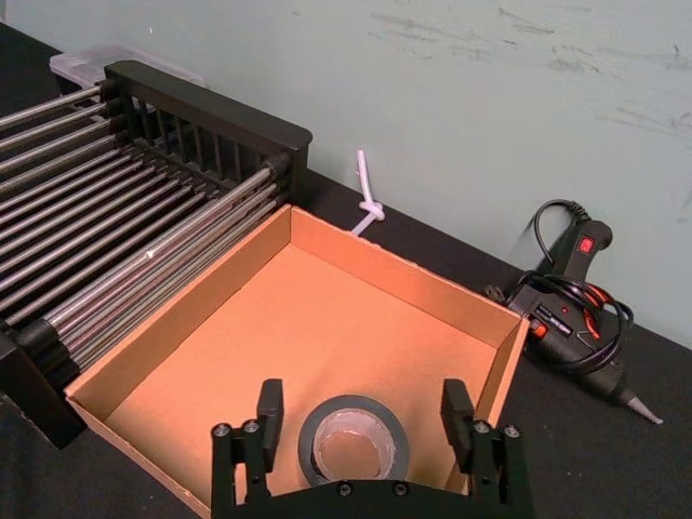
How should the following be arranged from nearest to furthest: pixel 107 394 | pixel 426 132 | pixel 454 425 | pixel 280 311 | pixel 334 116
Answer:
pixel 454 425 < pixel 107 394 < pixel 280 311 < pixel 426 132 < pixel 334 116

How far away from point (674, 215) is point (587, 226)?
5.4cm

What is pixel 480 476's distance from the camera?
0.142 metres

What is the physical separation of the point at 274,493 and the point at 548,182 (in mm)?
289

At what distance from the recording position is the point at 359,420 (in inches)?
9.82

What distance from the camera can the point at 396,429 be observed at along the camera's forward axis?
235mm

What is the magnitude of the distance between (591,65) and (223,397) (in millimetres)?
316

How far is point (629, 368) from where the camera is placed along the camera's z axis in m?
0.319

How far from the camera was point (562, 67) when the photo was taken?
0.280 metres

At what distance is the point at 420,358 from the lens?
303 millimetres

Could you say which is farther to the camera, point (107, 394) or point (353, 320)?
point (353, 320)

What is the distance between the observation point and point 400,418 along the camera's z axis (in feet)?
0.885

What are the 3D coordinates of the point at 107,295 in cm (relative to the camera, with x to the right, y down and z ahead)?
(-12.8, 1.6, 22.4)

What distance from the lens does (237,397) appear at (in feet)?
0.878

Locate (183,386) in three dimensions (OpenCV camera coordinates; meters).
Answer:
(-0.105, 0.076, 0.268)

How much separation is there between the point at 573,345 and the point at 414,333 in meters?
0.109

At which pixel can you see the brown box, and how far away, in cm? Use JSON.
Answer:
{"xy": [324, 324], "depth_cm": 31.4}

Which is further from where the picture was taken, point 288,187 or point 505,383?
point 288,187
